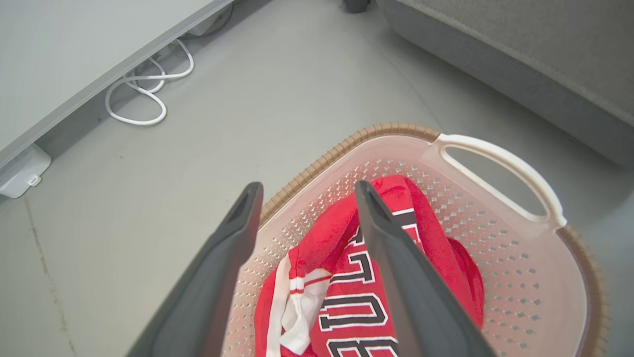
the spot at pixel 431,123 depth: 39.5 centimeters
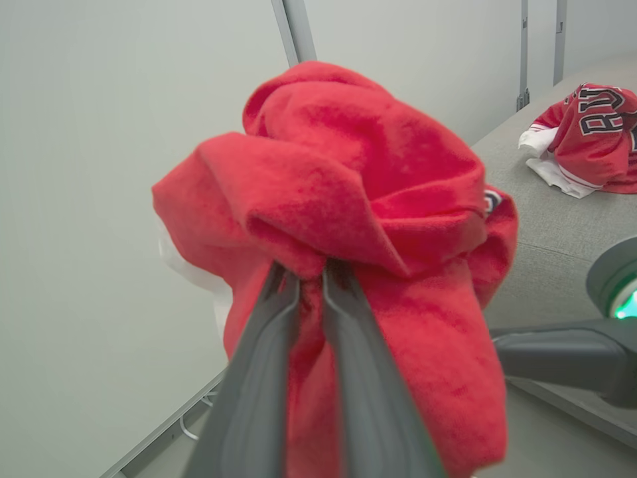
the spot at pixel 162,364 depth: 61.7 centimeters
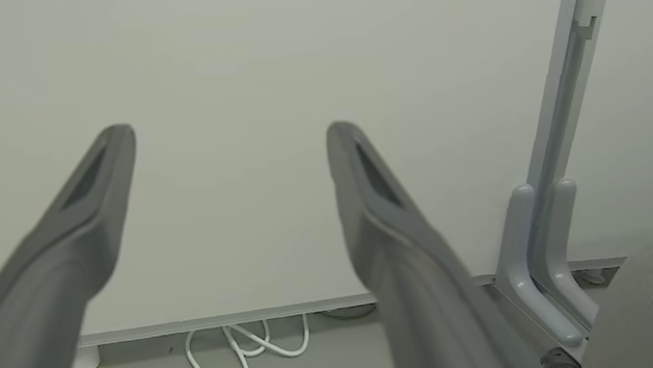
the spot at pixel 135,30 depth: 54.8 centimeters
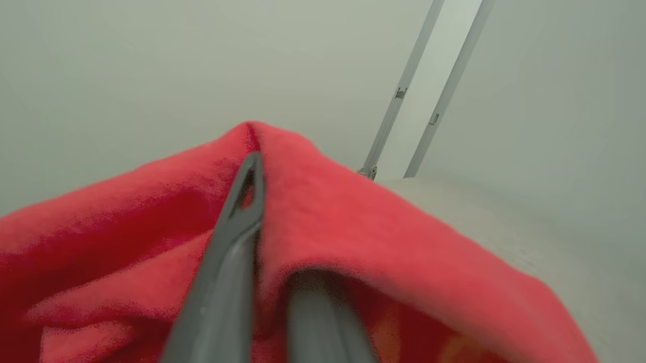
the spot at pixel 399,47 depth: 106.7 centimeters
